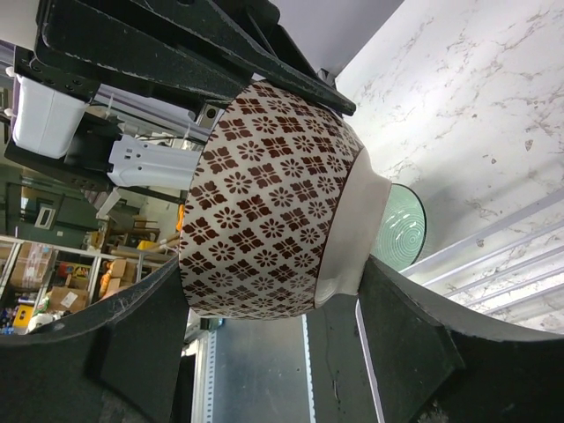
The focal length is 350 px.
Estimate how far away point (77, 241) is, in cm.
477.5
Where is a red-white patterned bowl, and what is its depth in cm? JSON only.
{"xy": [286, 200], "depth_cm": 11.0}
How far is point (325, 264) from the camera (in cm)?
12.0
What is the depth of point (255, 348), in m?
0.657
